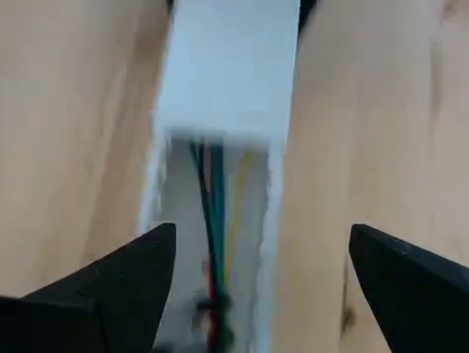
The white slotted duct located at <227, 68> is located 7 centimetres from the end effector's fingertips.
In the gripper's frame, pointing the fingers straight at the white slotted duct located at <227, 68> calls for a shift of 1 centimetre to the left and 5 centimetres up.
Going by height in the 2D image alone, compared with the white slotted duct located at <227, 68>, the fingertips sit lower.
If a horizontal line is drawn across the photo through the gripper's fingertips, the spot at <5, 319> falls below it.
